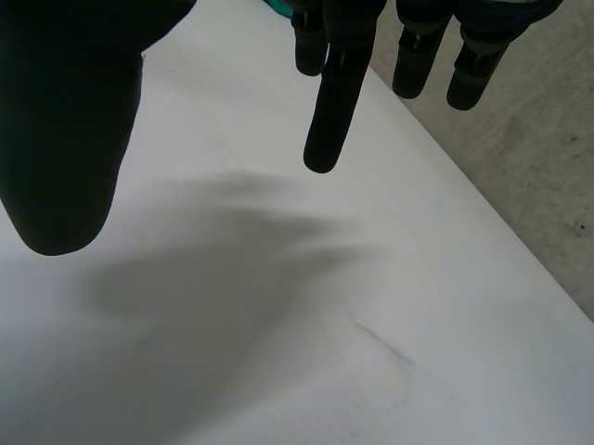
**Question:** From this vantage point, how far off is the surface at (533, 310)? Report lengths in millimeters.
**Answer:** 396 mm

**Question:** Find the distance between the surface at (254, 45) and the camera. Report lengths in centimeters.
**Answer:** 40.1 cm

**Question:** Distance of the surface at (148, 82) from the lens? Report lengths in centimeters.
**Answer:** 23.6 cm

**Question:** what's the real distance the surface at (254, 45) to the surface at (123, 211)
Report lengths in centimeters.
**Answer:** 30.7 cm

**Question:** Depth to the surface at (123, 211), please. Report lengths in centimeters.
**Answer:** 16.0 cm

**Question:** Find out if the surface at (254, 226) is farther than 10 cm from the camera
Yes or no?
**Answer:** yes

